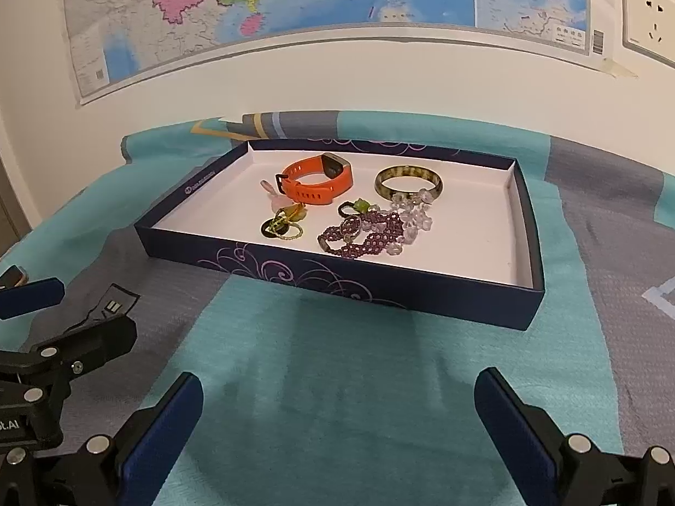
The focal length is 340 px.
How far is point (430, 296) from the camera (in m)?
0.177
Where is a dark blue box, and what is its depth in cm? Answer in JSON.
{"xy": [457, 296], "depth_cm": 17.0}
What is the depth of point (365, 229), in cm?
24.3
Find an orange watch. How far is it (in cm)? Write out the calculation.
Location: (335, 168)
Edge pixels: (281, 192), (351, 171)
Size in pixels = √((351 − 281)² + (192 − 171)²) = 73 px
Real size ≈ 6.5 cm
Depth = focal length × real size ÷ size in pixels = 340 × 6.5 ÷ 73 = 30.3 cm
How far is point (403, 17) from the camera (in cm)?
28.1
